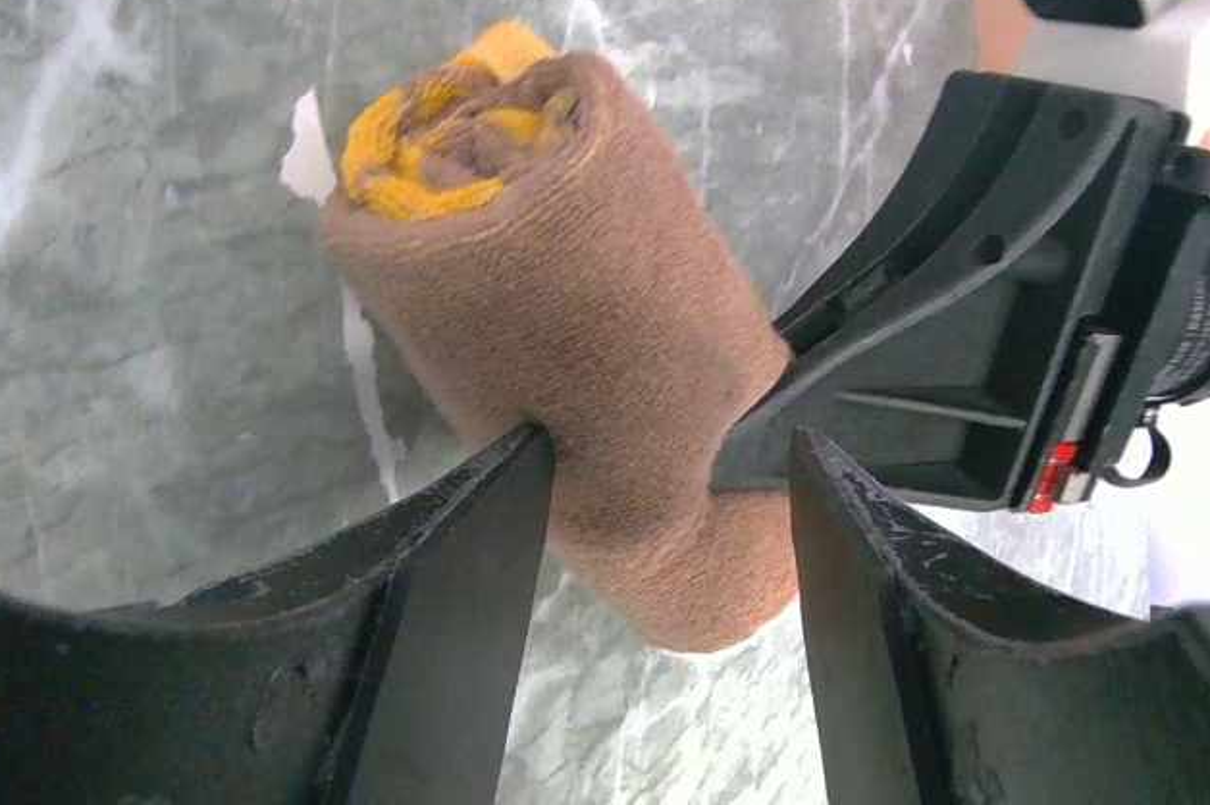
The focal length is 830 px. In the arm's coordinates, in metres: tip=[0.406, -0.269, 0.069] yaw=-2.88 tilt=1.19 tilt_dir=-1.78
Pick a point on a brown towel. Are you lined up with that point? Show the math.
Brown towel: pixel (557, 293)
Spot straight below the gripper: (608, 443)
Offset right in the image ≈ -0.019 m
Offset up in the image ≈ 0.026 m
Image right, in the arm's axes = (cos(yaw), sin(yaw)) = (cos(-2.88), sin(-2.88)) = (-0.966, -0.259)
Image up, in the arm's axes = (-sin(yaw), cos(yaw)) = (0.259, -0.966)
Move = offset right × image right + offset up × image up = -0.019 × (-0.966, -0.259) + 0.026 × (0.259, -0.966) = (0.025, -0.020) m
Goal = tip + move = (0.406, -0.269) + (0.025, -0.020) = (0.431, -0.289) m
Distance to move = √(0.025² + (-0.020)²) = 0.032 m
Lined up (within 0.02 m)? 0.032 ≥ 0.02, so no
